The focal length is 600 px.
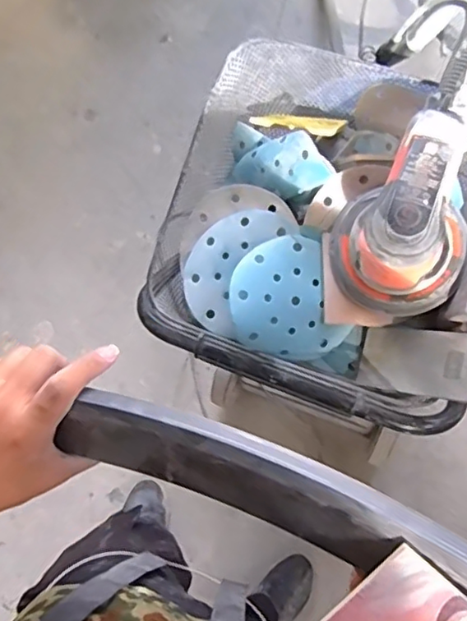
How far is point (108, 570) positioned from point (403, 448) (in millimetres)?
830

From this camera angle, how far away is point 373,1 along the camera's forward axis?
5.473 feet

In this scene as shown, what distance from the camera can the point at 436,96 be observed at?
602mm

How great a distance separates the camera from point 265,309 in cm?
62.3

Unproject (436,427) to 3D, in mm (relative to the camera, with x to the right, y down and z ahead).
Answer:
(214, 124, 620)

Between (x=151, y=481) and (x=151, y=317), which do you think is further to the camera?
(x=151, y=481)

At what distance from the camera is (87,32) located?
1715 mm

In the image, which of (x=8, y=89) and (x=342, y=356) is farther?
(x=8, y=89)

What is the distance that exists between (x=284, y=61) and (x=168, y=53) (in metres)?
1.127

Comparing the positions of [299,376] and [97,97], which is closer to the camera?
[299,376]

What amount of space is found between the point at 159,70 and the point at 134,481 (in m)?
1.115

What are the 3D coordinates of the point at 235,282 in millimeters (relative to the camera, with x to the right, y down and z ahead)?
(3, -28, 617)

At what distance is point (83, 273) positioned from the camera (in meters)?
1.596

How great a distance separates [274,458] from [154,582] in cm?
35.6

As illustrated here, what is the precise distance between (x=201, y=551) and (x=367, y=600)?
3.480 ft

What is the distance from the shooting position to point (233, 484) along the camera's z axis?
37.9 cm

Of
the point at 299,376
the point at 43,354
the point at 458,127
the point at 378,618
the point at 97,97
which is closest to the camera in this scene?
the point at 378,618

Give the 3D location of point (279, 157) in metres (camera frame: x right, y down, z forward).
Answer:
(0.051, -0.169, 0.660)

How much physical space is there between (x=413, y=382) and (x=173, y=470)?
313 mm

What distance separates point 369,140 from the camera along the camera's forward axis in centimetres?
70.9

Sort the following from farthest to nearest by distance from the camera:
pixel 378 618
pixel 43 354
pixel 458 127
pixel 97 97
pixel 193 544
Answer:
pixel 97 97, pixel 193 544, pixel 458 127, pixel 43 354, pixel 378 618

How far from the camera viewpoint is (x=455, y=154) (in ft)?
1.807

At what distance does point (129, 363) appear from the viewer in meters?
1.411
